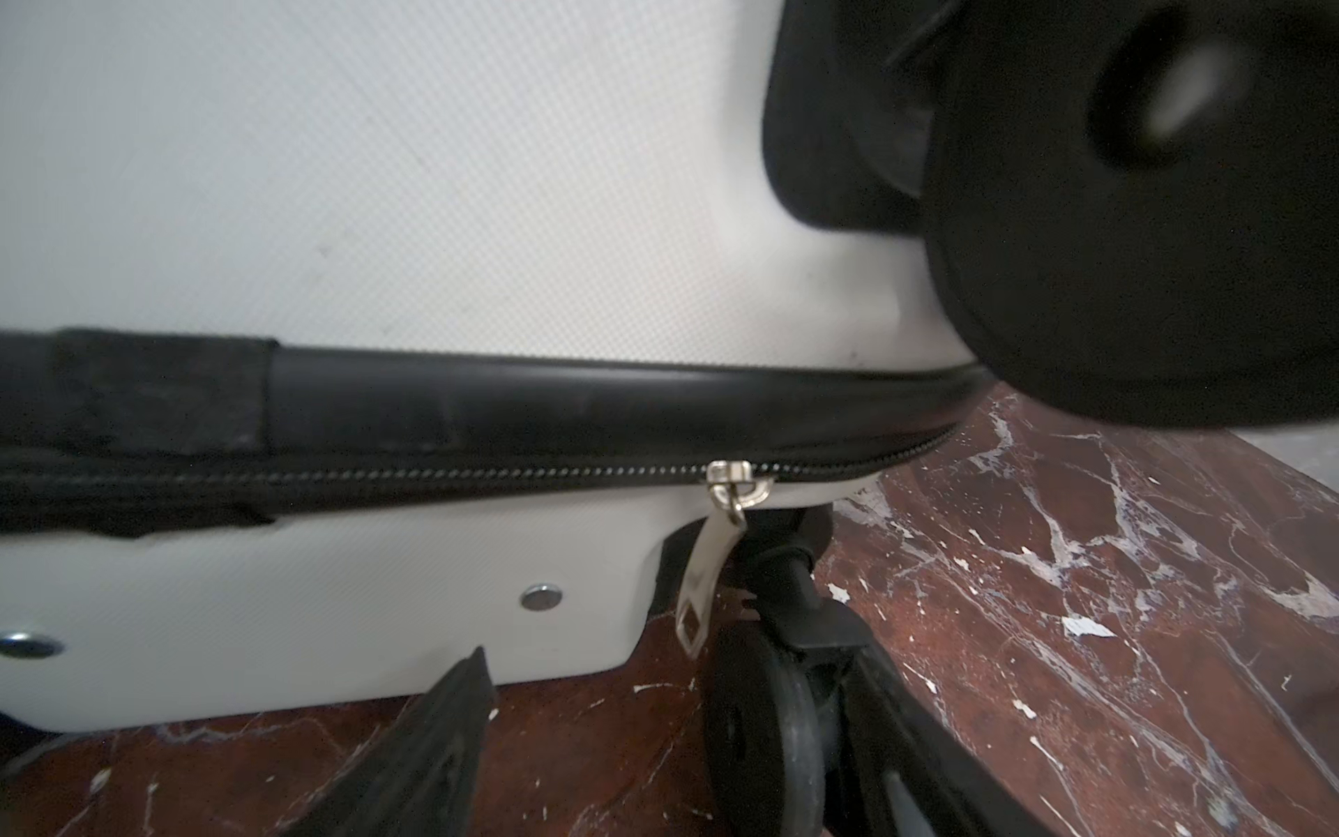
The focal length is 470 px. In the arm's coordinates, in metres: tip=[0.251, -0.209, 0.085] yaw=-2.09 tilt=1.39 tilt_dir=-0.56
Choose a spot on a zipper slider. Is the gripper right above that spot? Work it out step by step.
Zipper slider: pixel (736, 492)
Spot straight below the gripper: (610, 820)
Error right in the picture: about 0.007 m
Error up in the picture: about 0.019 m
Picture right, in the arm's axes = (cos(yaw), sin(yaw)) = (cos(-2.09), sin(-2.09)) = (-0.496, -0.868)
Picture up, in the arm's axes = (-sin(yaw), cos(yaw)) = (0.868, -0.496)
Move = error right * picture right + error up * picture up = 0.007 * (-0.496, -0.868) + 0.019 * (0.868, -0.496) = (0.013, -0.015) m
Goal = tip + move = (0.251, -0.209) + (0.013, -0.015) = (0.264, -0.224) m
Distance to move = sqrt(0.013^2 + (-0.015)^2) = 0.01985 m
Lined up (within 0.02 m)? 0.01985 < 0.02, so yes
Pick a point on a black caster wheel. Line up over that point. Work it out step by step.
Black caster wheel: pixel (764, 745)
Spot straight below the gripper: (610, 820)
Error right in the picture: about 0.034 m
Error up in the picture: about 0.005 m
Picture right, in the arm's axes = (cos(yaw), sin(yaw)) = (cos(-2.09), sin(-2.09)) = (-0.496, -0.868)
Picture up, in the arm's axes = (-sin(yaw), cos(yaw)) = (0.868, -0.496)
Move = error right * picture right + error up * picture up = 0.034 * (-0.496, -0.868) + 0.005 * (0.868, -0.496) = (-0.013, -0.032) m
Goal = tip + move = (0.251, -0.209) + (-0.013, -0.032) = (0.238, -0.241) m
Distance to move = sqrt((-0.013)^2 + (-0.032)^2) = 0.035 m
Lined up to begin with (within 0.02 m)? 0.035 >= 0.02, so no
